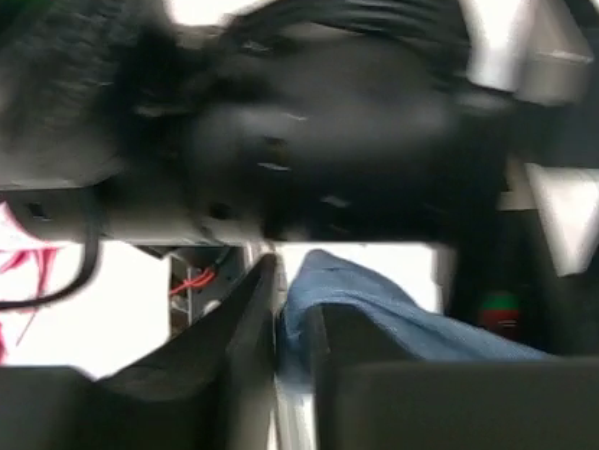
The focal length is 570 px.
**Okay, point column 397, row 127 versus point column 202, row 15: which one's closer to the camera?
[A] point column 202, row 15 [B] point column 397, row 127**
B

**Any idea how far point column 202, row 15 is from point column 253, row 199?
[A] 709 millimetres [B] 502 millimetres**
A

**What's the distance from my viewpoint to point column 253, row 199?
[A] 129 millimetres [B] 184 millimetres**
A

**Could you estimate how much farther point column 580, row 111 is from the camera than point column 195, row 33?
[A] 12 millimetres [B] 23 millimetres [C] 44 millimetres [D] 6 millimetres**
C

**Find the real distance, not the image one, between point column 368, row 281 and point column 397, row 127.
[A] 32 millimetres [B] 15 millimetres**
A

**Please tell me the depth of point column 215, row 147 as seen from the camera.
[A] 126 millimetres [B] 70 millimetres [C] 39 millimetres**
A

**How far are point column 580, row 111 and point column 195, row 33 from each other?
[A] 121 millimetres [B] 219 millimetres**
A

